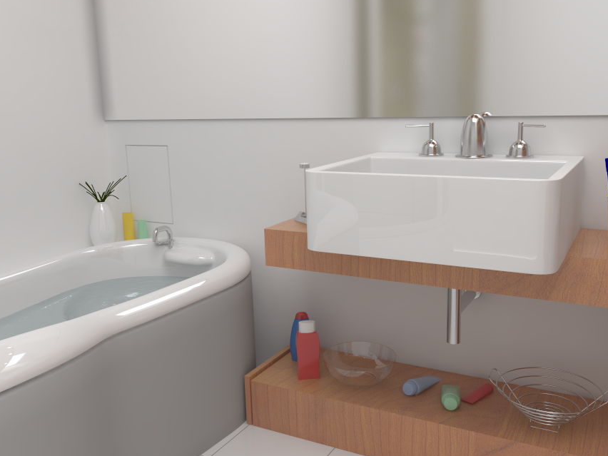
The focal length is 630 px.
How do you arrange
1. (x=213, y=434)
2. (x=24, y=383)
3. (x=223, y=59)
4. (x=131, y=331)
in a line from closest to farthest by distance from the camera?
(x=24, y=383)
(x=131, y=331)
(x=213, y=434)
(x=223, y=59)

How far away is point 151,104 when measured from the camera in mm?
2606

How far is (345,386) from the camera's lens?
212 cm

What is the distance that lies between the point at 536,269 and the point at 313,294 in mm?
1091

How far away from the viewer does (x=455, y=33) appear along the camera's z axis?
1958 millimetres

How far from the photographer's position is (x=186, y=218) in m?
2.65

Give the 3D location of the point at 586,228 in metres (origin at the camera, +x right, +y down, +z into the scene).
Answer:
(0.85, 0.00, 1.89)

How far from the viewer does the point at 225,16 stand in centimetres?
235

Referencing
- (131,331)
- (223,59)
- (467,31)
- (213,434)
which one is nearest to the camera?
(131,331)

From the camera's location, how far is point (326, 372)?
7.30 ft

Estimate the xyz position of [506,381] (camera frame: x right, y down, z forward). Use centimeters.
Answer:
(67, 51, 211)

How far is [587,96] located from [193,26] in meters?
1.44

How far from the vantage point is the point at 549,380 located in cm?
204

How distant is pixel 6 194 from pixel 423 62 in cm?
159

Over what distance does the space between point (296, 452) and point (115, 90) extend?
165 centimetres

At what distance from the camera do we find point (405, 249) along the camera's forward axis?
5.24ft

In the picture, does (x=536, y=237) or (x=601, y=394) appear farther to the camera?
(x=601, y=394)

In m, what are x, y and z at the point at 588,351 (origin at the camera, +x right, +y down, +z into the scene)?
(0.88, 0.38, 1.96)

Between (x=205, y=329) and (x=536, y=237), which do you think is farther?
(x=205, y=329)

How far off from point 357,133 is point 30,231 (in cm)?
133

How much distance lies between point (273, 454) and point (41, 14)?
6.06ft

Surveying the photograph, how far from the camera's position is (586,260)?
1574mm

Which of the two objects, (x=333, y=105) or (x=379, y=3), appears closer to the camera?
(x=379, y=3)
